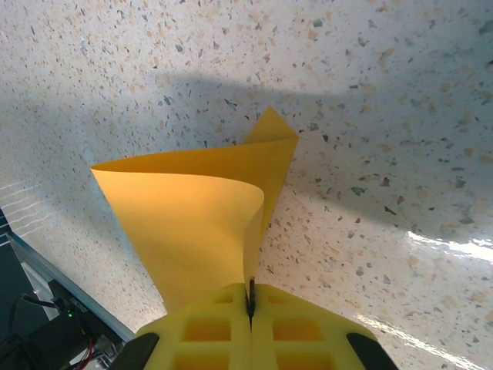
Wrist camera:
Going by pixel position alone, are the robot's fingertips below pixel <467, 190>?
Yes.
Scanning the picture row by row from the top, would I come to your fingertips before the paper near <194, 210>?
No.
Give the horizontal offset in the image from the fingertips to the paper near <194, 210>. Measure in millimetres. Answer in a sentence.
It's 23 mm left.
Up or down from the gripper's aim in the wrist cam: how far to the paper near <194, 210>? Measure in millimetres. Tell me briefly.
Just 11 mm up.
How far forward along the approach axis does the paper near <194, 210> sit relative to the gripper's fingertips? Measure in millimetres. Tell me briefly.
Around 37 mm forward.
